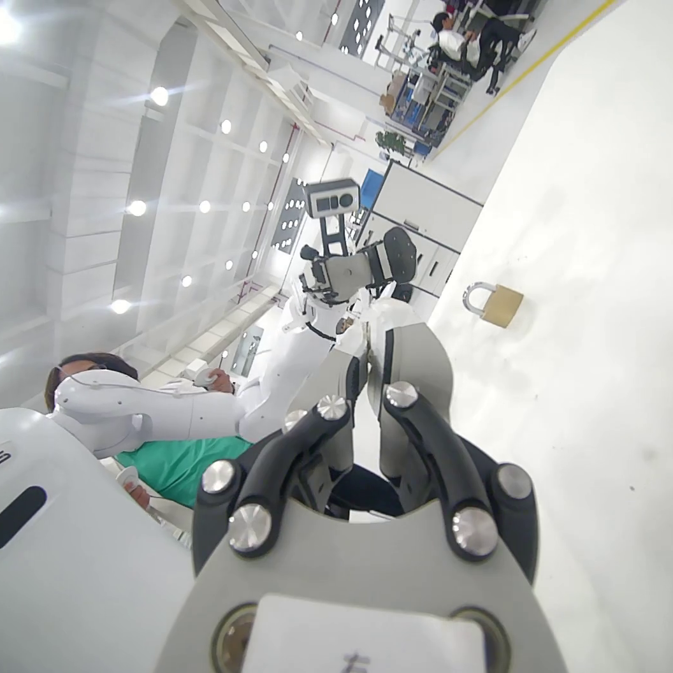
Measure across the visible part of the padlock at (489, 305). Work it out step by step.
True span ~ 4.2 cm
Opposite edges: (483, 319), (498, 285)
Span in pixels = sqrt((498 - 483)**2 + (319 - 285)**2) = 37 px
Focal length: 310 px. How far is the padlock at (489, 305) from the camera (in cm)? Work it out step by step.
Depth = focal length * true span / span in pixels = 310 * 4.2 / 37 = 35.2 cm
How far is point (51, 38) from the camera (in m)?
1.98
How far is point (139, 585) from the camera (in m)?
0.31
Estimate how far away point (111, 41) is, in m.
2.40
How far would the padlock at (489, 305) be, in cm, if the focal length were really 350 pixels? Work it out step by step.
Depth = focal length * true span / span in pixels = 350 * 4.2 / 37 = 39.7 cm
